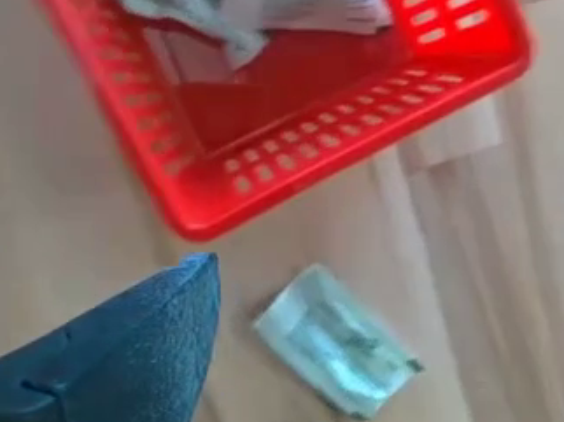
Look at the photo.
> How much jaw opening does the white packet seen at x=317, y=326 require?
3.3 centimetres
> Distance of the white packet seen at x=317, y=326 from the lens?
21.0 centimetres
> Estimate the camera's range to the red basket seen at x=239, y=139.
19.7 centimetres
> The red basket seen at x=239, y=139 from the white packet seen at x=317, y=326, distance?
7.4 centimetres
